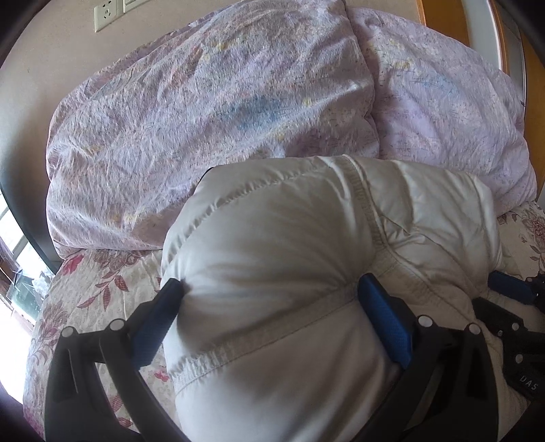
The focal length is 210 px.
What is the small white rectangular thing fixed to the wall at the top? An electrical outlet
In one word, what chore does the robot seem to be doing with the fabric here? Folding
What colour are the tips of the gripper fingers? Blue
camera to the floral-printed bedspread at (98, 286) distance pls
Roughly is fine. about 216 mm
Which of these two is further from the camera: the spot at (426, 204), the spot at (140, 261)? the spot at (140, 261)
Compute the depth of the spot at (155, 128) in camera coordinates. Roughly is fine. about 214 mm
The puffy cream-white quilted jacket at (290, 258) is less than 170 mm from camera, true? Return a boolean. true
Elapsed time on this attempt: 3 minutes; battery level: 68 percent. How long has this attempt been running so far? This attempt has been running for 3 minutes.
